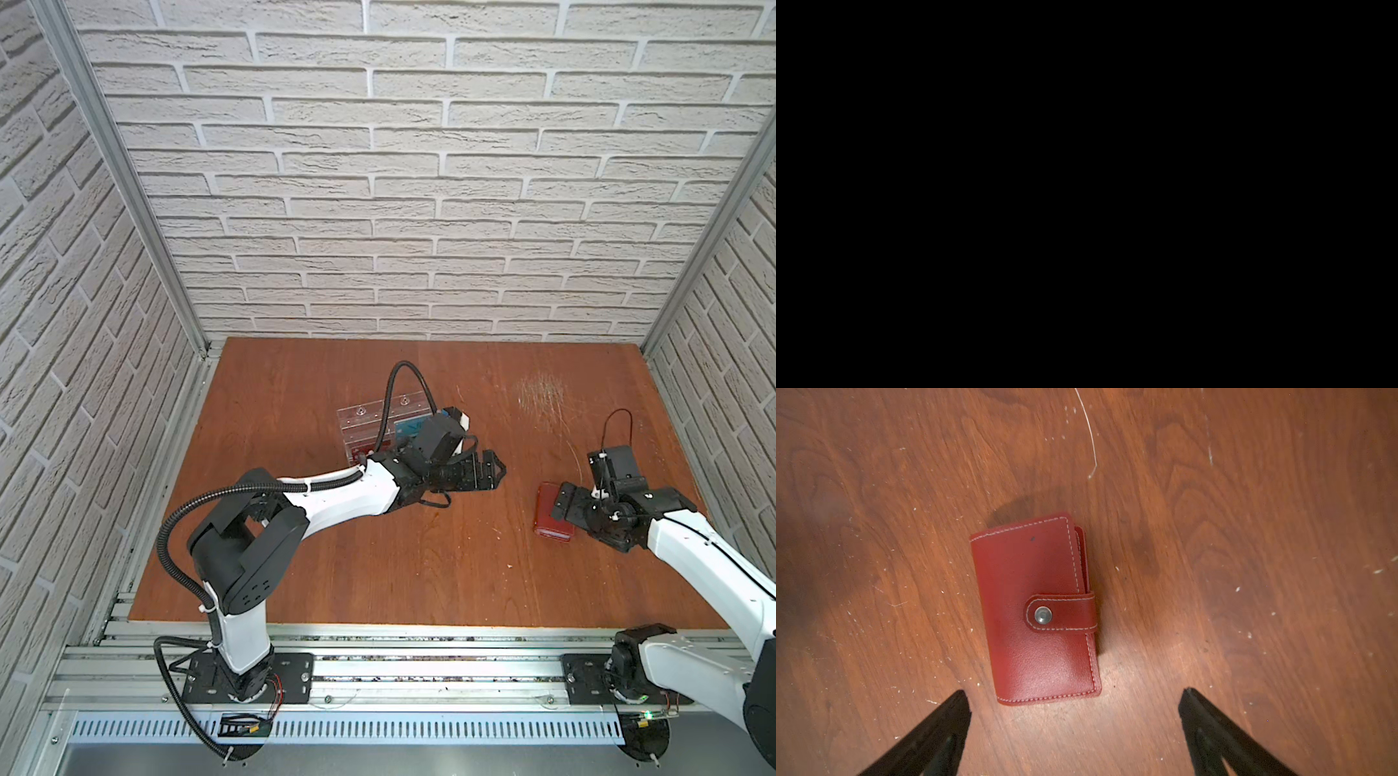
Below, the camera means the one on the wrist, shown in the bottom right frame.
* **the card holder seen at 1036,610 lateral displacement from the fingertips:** Left 22 mm
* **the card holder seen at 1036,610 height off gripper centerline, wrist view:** Up 13 mm
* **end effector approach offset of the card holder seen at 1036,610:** 47 mm
